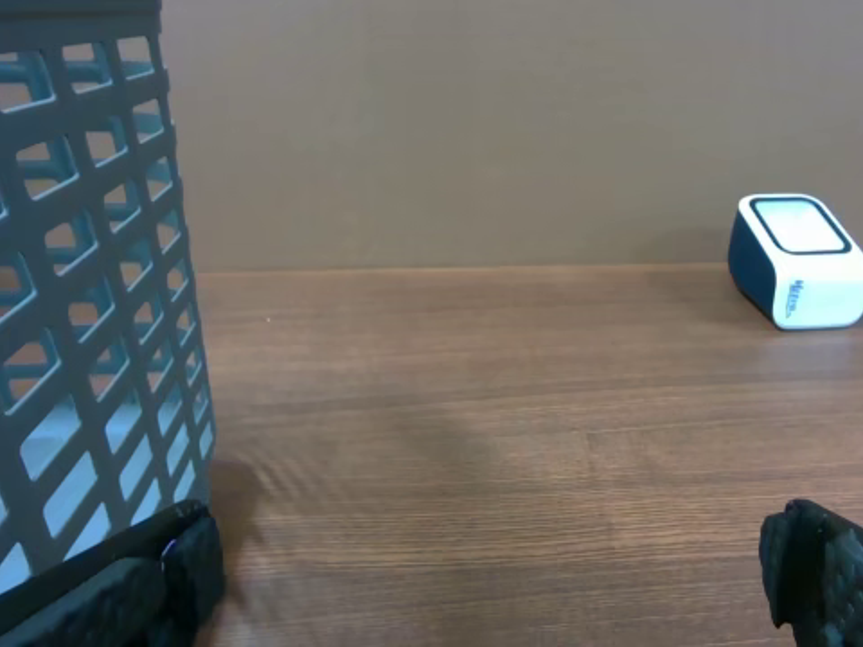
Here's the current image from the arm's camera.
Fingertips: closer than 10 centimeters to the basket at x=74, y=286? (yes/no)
No
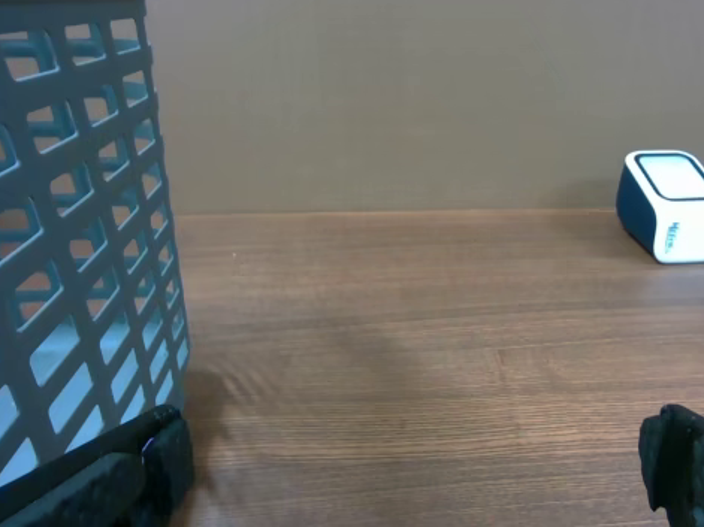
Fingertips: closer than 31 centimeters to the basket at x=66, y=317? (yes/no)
Yes
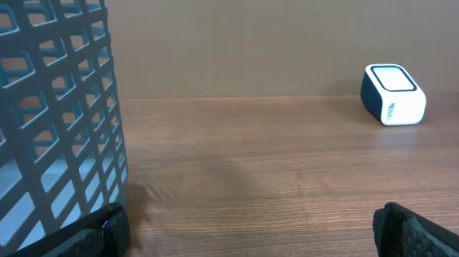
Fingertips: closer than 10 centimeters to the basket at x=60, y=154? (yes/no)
No
